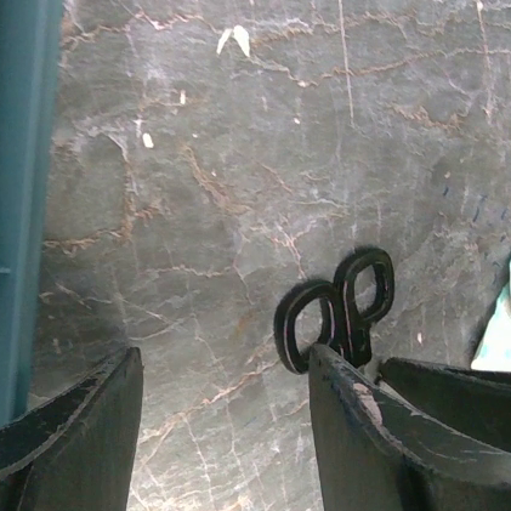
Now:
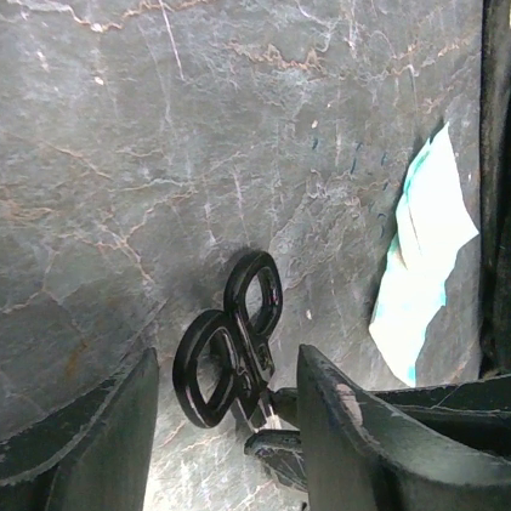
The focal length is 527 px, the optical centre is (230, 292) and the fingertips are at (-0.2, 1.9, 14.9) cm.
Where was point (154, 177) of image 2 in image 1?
[320, 197]
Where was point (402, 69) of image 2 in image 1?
out of view
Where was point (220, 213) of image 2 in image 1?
[362, 234]
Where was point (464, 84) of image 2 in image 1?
out of view
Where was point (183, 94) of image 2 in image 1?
[351, 137]
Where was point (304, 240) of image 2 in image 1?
[424, 272]
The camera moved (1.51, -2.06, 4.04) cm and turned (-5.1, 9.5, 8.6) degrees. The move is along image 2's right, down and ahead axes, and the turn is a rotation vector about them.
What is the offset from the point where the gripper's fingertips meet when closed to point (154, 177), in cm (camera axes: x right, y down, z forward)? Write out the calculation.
In image 1: (320, 197)
Lens distortion: small
With the camera's turn undone = (320, 197) rotated by (5.1, -9.5, -8.6) degrees = (214, 143)
Shift in x = 214 - 154 = 60 px
Pixels from centre = 214 - 230 = -16 px
Depth = (focal length * move right - pixels from centre * move ahead) / shift = (527 * 1.51 - (-16) * 4.04) / 60 = (795.77 - (-64.64)) / 60 = 860.41 / 60 = 14.3 cm
Right of the camera = (x - centre x) * depth / focal length = (154 - 230) * 14.3 / 527 = -2.1 cm
Down from the camera = (y - centre y) * depth / focal length = (177 - 292) * 14.3 / 527 = -3.1 cm
Offset = (right, down, depth) - fingertips = (-2.1, -3.1, 14.3) - (-0.2, 1.9, 14.9) = (-1.9, -5.0, -0.6) cm
Between the fingers? no
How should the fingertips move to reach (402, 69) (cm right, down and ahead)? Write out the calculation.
In image 1: out of view, so can't triangulate
Depth ~ 23.7 cm
Right of the camera = (x - centre x) * depth / focal length = (402 - 230) * 23.7 / 527 = 7.7 cm
Down from the camera = (y - centre y) * depth / focal length = (69 - 292) * 23.7 / 527 = -10.0 cm
Offset = (right, down, depth) - fingertips = (7.7, -10.0, 23.7) - (-0.2, 1.9, 14.9) = (7.9, -11.9, 8.8) cm
Between the fingers? no
